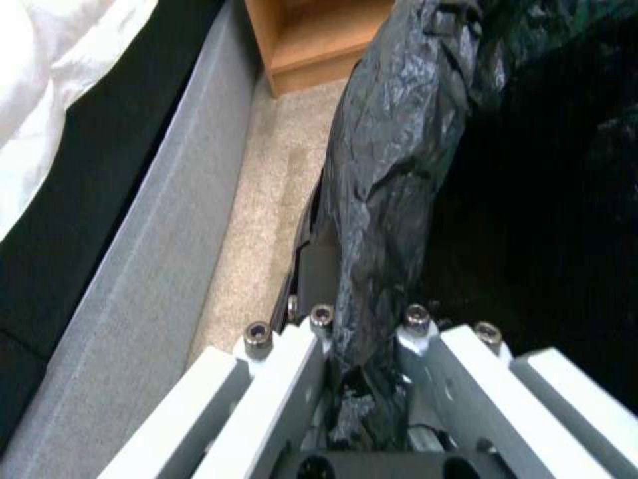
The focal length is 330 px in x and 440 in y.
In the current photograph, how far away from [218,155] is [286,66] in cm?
30.6

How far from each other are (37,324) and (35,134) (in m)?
0.165

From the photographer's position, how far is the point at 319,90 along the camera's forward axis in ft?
2.926

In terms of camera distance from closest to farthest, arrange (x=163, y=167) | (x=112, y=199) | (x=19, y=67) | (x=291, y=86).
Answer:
(x=19, y=67)
(x=112, y=199)
(x=163, y=167)
(x=291, y=86)

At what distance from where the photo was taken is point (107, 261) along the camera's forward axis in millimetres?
457

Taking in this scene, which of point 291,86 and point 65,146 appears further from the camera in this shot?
point 291,86

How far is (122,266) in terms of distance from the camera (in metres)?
0.460

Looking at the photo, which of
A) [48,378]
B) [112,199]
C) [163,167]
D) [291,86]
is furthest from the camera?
[291,86]

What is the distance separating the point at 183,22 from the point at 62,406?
590 mm

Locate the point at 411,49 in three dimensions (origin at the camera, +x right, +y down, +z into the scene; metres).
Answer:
(0.028, -0.043, 0.099)

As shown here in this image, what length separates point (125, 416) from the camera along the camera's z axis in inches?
17.34

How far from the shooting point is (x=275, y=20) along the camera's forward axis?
3.122 feet

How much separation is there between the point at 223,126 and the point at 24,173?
46.2 centimetres

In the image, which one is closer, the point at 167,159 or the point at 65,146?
the point at 65,146

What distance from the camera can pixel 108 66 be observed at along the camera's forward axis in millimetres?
432

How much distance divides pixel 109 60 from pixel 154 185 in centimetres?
15.7

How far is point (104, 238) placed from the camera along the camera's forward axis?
0.461 m

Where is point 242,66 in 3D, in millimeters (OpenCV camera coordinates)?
(-207, -348, 879)

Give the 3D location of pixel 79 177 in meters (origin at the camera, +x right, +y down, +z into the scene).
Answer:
(-0.319, -0.060, 0.430)

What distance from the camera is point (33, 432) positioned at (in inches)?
13.71

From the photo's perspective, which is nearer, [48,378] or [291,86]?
[48,378]

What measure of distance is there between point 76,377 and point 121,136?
0.886 feet

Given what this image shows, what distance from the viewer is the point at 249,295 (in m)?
0.605
